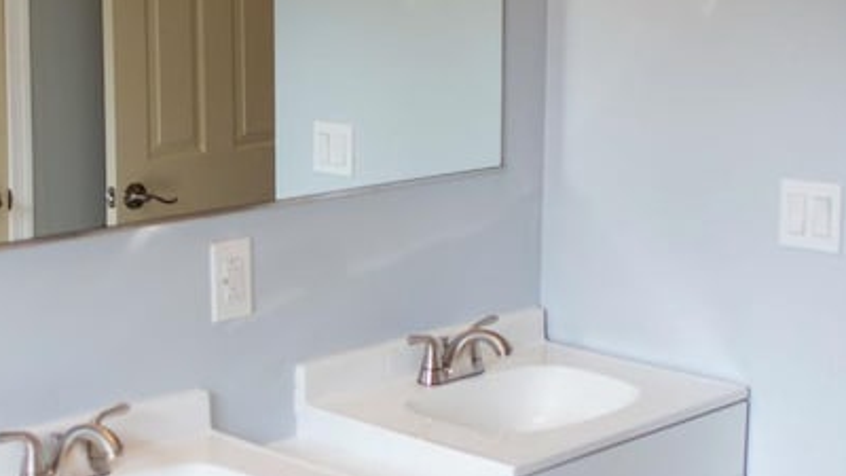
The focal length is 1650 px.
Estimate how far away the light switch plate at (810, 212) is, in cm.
260.0
